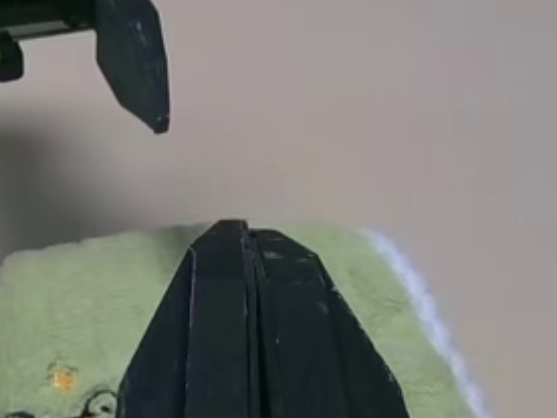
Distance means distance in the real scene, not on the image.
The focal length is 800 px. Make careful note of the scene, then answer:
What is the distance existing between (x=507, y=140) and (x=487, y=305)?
0.137 meters

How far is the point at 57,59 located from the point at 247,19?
0.449 ft

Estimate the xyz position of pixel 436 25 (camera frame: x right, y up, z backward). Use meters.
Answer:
(0.103, 0.122, -0.550)

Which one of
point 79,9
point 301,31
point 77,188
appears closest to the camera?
point 79,9

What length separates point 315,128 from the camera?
1.348 ft

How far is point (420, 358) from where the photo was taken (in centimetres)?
28.5

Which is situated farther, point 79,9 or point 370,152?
point 370,152

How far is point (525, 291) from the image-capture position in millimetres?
333

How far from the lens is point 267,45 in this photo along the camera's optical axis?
1.591 feet

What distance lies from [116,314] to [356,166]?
162 mm

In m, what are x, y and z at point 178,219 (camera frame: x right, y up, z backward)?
(-0.042, -0.005, -0.333)

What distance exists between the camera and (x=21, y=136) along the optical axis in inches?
14.37

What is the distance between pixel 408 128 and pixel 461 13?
186 mm

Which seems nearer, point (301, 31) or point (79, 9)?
point (79, 9)

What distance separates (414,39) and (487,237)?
0.205 m

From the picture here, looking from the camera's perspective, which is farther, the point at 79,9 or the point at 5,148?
the point at 5,148

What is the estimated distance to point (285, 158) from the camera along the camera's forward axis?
1.257 feet

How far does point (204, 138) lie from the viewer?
1.272 ft

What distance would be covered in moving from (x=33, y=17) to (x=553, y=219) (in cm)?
24.8

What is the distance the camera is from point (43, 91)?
0.400 metres

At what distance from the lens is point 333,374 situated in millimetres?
88

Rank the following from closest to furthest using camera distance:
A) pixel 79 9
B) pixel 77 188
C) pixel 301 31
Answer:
pixel 79 9 < pixel 77 188 < pixel 301 31

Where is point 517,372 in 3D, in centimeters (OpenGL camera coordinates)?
(8.2, -5.7, -29.5)
